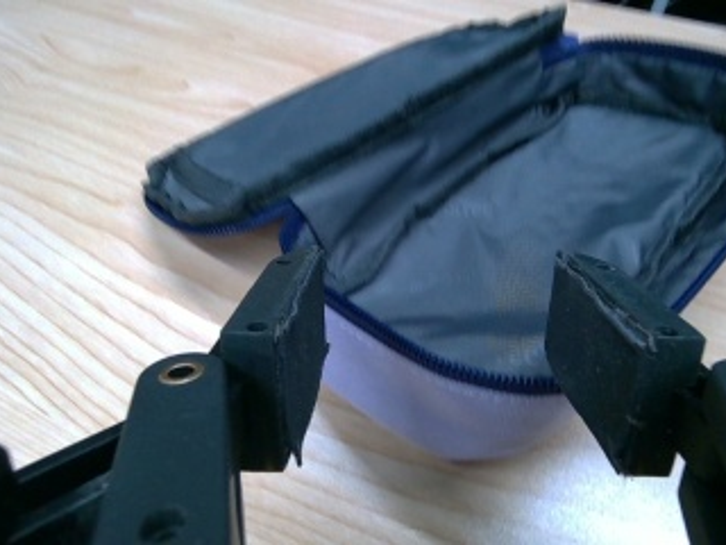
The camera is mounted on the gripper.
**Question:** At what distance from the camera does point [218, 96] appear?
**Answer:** 29.6 centimeters

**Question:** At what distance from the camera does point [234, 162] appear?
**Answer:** 20.6 centimeters

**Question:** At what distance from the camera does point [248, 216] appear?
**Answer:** 18.1 centimeters

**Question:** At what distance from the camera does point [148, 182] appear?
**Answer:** 22.2 centimeters

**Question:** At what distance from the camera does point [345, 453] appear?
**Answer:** 15.7 centimeters

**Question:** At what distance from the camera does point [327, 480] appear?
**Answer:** 15.2 centimeters

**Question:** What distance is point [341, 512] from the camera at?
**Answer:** 14.5 centimeters

